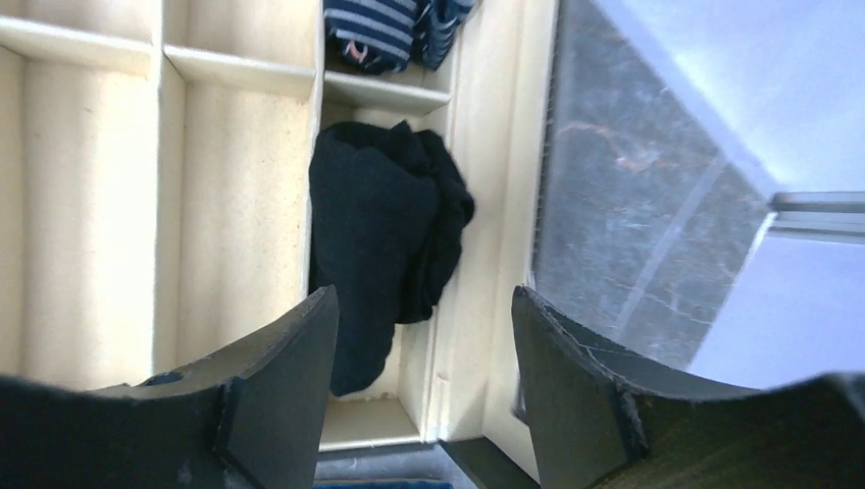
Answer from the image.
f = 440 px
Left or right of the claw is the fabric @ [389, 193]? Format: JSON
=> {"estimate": "left"}
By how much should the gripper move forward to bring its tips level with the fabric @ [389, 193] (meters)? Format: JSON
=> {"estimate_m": 0.044}
